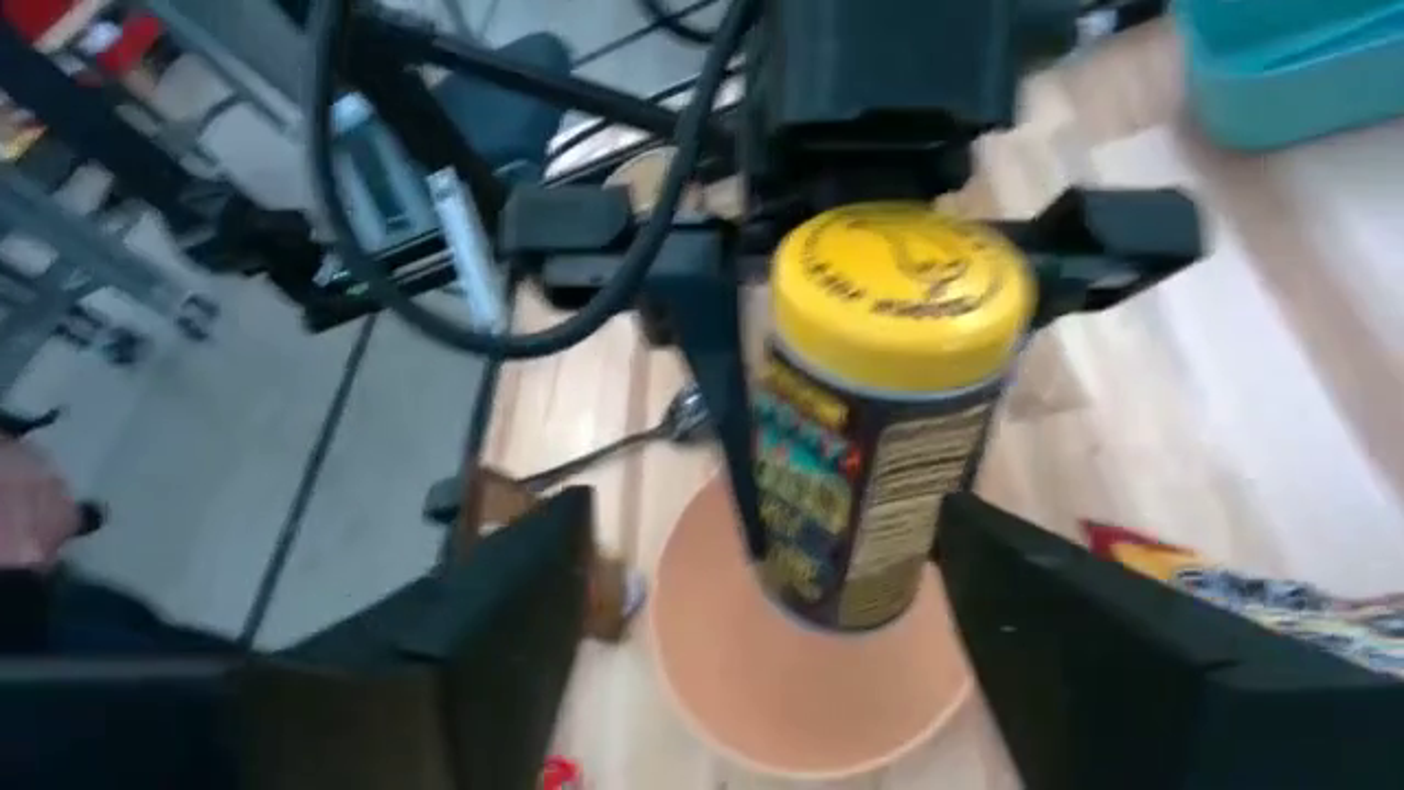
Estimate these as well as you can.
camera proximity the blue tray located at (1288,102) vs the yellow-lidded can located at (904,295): yellow-lidded can
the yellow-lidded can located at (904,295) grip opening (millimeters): 47
